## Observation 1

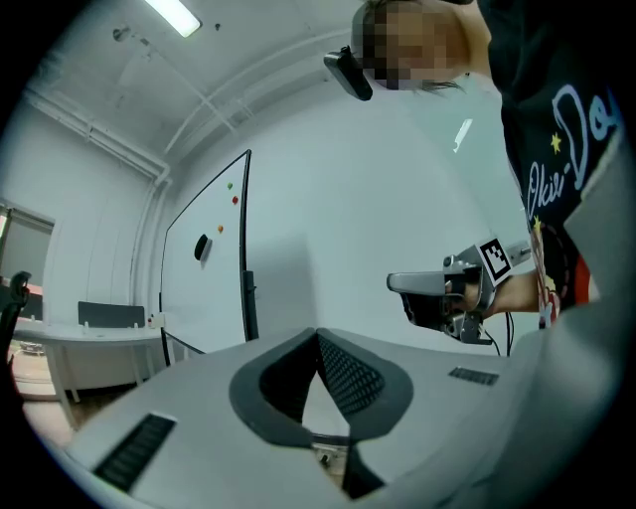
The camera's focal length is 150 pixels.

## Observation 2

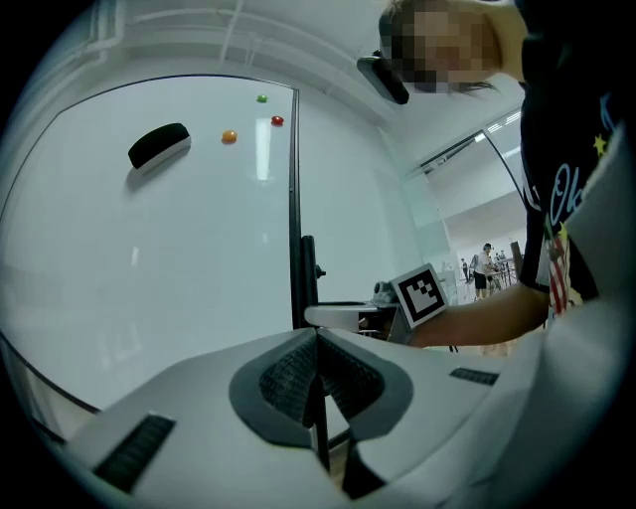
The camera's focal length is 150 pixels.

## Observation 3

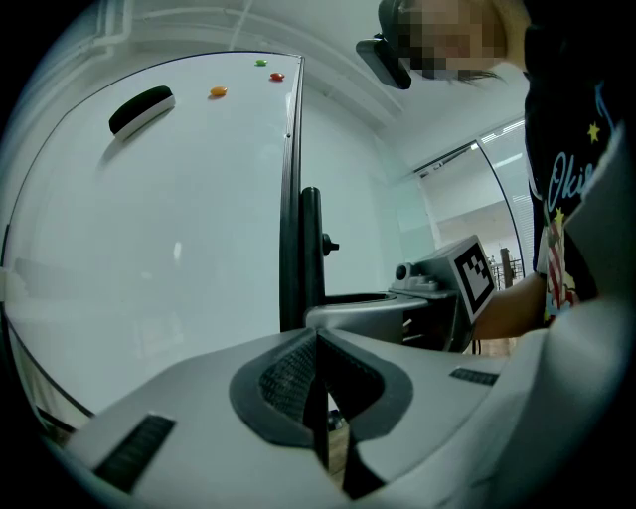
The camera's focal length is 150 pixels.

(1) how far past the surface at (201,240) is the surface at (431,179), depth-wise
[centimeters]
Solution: 226.3 cm
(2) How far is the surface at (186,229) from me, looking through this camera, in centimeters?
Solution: 55.5 cm
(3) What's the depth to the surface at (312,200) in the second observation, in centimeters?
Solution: 87.1 cm
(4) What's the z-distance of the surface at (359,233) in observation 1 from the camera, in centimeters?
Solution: 82.2 cm
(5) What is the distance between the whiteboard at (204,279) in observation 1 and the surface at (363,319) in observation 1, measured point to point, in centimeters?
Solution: 77.5 cm
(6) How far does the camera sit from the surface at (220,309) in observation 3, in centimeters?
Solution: 57.3 cm
